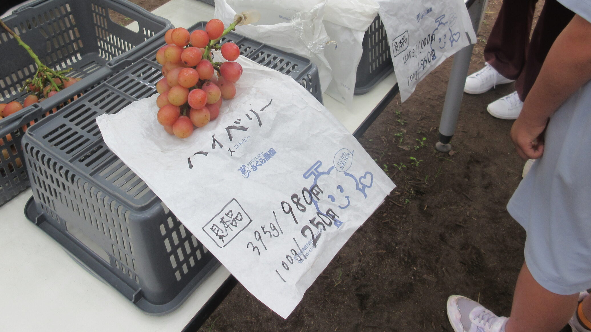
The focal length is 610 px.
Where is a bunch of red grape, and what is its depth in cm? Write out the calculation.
Location: (195, 77)
Edge pixels: (176, 135), (214, 19)
Span in pixels = sqrt((214 - 176)**2 + (135 - 19)**2) = 122 px
Physical span ~ 15.5 cm
Distance from the camera = focal length * physical span / span in pixels = 610 * 15.5 / 122 = 77.5 cm
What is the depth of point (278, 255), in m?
0.72
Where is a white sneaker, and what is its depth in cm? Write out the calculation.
Location: (484, 80)
Edge pixels: (464, 86), (510, 79)
Span in pixels = sqrt((510 - 464)**2 + (86 - 79)**2) = 47 px
Physical span ~ 14.4 cm
Distance from the camera = focal length * physical span / span in pixels = 610 * 14.4 / 47 = 186.9 cm
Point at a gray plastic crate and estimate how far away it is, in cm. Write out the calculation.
Location: (118, 193)
Edge pixels: (91, 272), (199, 24)
Span in pixels = sqrt((199 - 91)**2 + (272 - 24)**2) = 270 px
Physical span ~ 33.5 cm
Distance from the camera = focal length * physical span / span in pixels = 610 * 33.5 / 270 = 75.7 cm
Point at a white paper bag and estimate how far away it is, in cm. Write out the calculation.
Location: (258, 181)
Edge pixels: (104, 115), (357, 227)
Span in pixels = sqrt((357 - 104)**2 + (227 - 115)**2) = 277 px
Physical span ~ 34.4 cm
Distance from the camera = focal length * physical span / span in pixels = 610 * 34.4 / 277 = 75.8 cm
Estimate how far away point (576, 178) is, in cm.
83.4
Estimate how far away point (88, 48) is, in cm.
109.8
